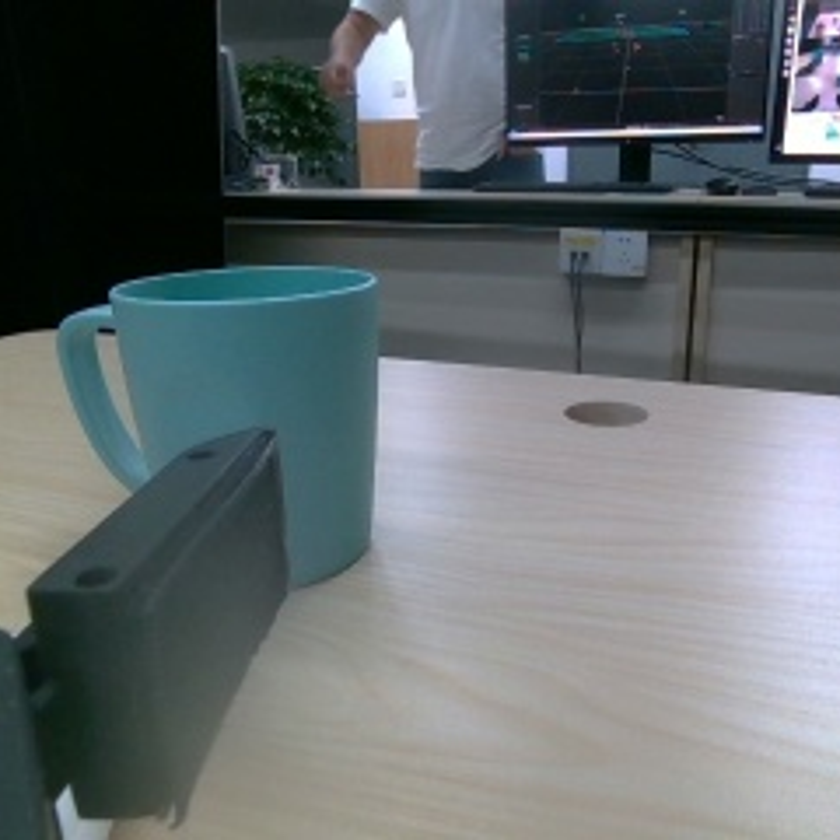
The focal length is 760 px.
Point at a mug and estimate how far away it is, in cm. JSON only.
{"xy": [243, 407], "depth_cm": 23.0}
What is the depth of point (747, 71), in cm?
158.5
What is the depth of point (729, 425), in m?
0.427
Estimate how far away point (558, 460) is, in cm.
37.7
